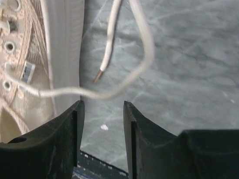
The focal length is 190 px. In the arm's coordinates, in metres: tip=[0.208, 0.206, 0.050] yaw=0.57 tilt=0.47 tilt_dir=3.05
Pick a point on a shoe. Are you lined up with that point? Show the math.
Shoe: at (23, 43)
Where the gripper would land: (122, 76)
Offset right in the image ≈ -0.059 m
Offset up in the image ≈ 0.046 m
Image right, in the arm's axes = (cos(yaw), sin(yaw)) = (cos(0.57), sin(0.57)) = (0.842, 0.540)
Image up, in the arm's axes = (-sin(yaw), cos(yaw)) = (-0.540, 0.842)
Move = offset right * image right + offset up * image up = -0.059 * (0.842, 0.540) + 0.046 * (-0.540, 0.842) = (-0.075, 0.007) m
Target = tip + move = (0.208, 0.206) + (-0.075, 0.007) = (0.133, 0.213) m
Length of the move = sqrt((-0.075)^2 + 0.007^2) = 0.075 m
Lined up (within 0.02 m)? 0.075 >= 0.02, so no
